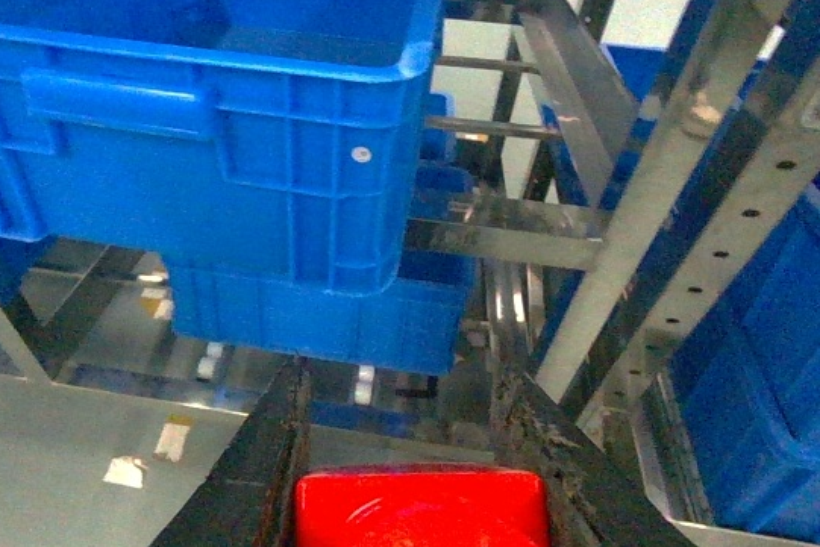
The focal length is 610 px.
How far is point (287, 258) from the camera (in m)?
0.403
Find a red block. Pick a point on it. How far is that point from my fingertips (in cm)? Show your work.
Where the fingertips would meet: at (399, 377), depth ≈ 10.1 cm
Red block: at (419, 528), depth ≈ 6.9 cm
Ahead = object depth − fingertip depth = 6.9 − 10.1 = -3.2 cm
Right of the fingertips ≈ -0.1 cm
Down from the fingertips ≈ 1.0 cm
Total distance = √(ahead² + right² + down²) = √((-3.2)² + (-0.1)² + 1.0²) = 3.4 cm
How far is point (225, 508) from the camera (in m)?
0.066
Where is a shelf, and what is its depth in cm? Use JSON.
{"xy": [699, 152], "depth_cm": 42.8}
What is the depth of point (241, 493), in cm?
6.8
